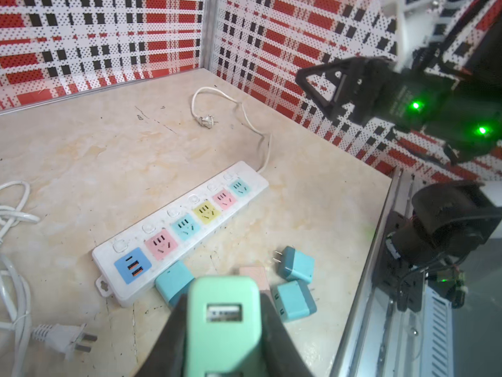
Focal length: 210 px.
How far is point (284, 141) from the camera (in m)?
0.578
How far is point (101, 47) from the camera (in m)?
0.575
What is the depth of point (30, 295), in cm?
24.6
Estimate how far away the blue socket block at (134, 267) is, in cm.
26.9
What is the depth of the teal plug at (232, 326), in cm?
7.0
